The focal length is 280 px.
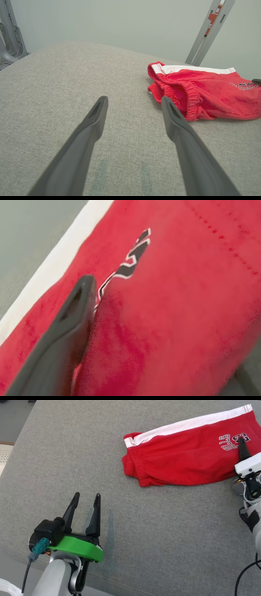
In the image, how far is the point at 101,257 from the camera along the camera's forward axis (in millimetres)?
163

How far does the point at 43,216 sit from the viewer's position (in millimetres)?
653

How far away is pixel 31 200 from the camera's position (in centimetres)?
59.7

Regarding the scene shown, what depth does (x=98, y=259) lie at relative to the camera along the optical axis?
16.3cm
